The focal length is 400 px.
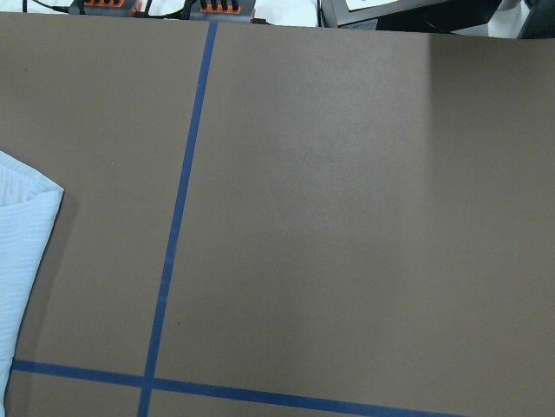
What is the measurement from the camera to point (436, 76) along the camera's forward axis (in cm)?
44.5

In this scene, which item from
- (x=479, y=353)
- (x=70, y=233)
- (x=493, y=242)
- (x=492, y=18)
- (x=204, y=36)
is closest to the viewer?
(x=479, y=353)

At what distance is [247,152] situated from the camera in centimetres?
43.5

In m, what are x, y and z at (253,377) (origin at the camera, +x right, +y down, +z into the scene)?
(-0.023, 0.160, 0.378)

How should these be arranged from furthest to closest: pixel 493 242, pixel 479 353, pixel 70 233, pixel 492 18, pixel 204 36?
pixel 492 18 → pixel 204 36 → pixel 70 233 → pixel 493 242 → pixel 479 353

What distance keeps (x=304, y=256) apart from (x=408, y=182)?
0.436ft

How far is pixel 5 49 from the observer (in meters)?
0.486

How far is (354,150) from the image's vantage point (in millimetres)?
429

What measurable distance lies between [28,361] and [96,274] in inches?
4.08

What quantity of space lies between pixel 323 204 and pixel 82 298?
263 mm

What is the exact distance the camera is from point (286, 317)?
39.0cm

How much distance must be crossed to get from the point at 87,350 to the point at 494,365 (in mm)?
388

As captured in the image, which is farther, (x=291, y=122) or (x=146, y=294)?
(x=291, y=122)

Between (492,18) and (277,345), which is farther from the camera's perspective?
(492,18)

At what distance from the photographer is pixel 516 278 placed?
0.388m

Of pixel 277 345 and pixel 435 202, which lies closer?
pixel 277 345

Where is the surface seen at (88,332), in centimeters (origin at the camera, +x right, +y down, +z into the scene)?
(-18.8, 12.4, 39.7)

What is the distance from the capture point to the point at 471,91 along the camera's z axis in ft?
1.436

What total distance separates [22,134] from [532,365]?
58.1cm

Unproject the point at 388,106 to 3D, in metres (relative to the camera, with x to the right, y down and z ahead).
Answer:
(0.120, -0.110, 0.439)

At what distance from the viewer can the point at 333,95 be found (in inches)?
17.54

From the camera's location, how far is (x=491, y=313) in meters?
0.381

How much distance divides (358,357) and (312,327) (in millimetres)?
50
